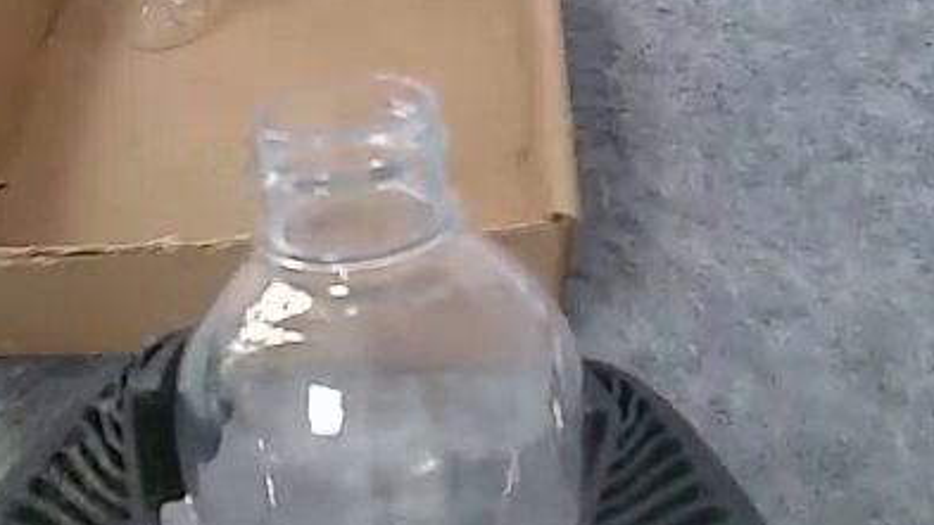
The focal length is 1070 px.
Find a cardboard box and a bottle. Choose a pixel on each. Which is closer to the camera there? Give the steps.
Cardboard box: at (51, 198), depth: about 29.0 cm
Bottle: at (383, 374), depth: about 11.5 cm
Depths: 11.5 < 29.0
Closer to the camera: bottle
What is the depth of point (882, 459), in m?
0.238
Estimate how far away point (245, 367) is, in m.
0.114
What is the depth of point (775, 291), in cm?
26.6
